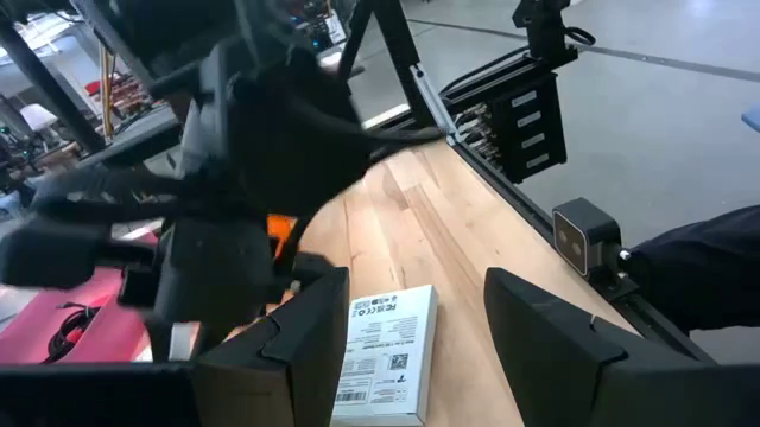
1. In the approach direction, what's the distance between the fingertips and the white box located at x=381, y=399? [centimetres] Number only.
11.1
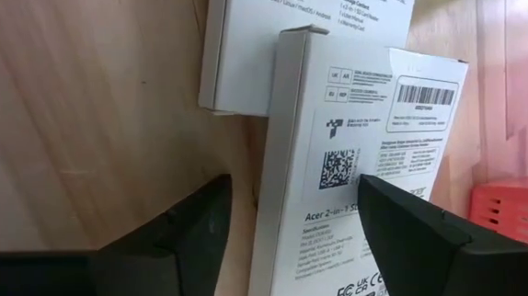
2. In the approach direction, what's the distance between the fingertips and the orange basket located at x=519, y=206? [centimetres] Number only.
6.3
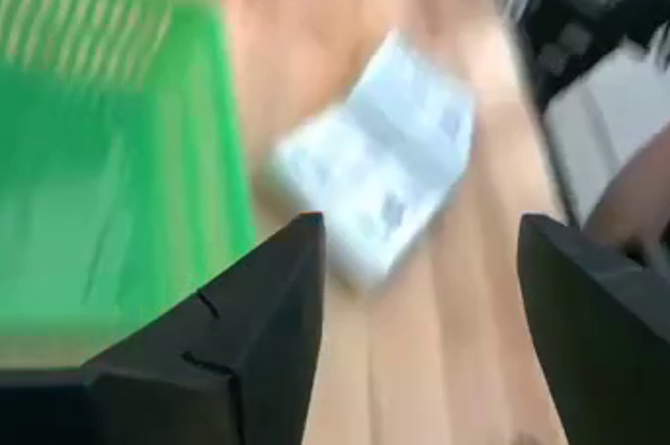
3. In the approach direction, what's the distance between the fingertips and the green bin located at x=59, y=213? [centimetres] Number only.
12.5
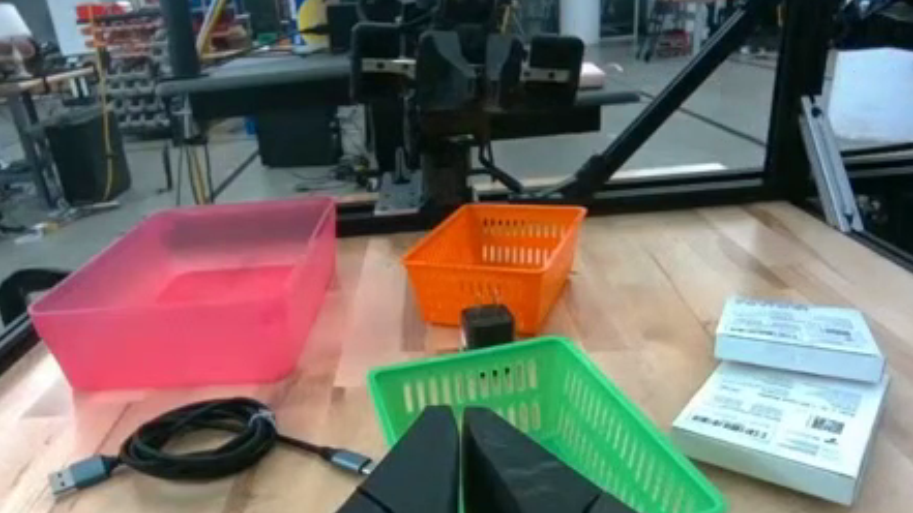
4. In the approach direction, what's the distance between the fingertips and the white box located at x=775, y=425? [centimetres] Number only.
18.0
